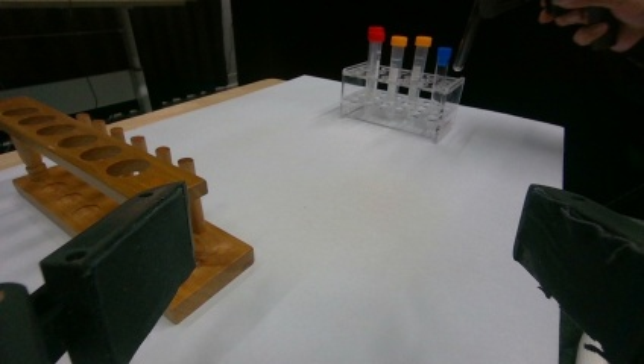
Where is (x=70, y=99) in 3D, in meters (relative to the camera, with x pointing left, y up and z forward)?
(1.157, 0.384, 1.505)

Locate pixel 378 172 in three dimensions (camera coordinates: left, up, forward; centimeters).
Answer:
(-6.4, 1.2, 37.0)

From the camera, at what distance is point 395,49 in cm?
45.5

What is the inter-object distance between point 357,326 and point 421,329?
1.53 inches

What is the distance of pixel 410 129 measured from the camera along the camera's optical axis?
0.47 meters

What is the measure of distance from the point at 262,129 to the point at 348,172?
0.16m

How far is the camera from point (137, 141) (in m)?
0.25

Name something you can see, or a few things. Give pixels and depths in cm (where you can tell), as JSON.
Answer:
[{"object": "clear rack", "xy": [403, 111]}, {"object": "wooden rack", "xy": [93, 152], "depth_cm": 20.5}]

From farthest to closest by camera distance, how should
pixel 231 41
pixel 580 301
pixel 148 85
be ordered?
pixel 231 41 → pixel 148 85 → pixel 580 301

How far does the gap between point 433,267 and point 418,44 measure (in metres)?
0.34

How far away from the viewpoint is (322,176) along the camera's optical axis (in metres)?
0.36

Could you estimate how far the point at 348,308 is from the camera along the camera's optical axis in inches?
8.33

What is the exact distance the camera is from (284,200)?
31.5 cm

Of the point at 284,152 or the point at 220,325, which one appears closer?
the point at 220,325

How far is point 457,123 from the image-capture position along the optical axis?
511 millimetres

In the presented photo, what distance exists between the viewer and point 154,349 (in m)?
0.18

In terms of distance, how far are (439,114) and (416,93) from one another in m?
0.06

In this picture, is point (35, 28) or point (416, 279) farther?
point (35, 28)
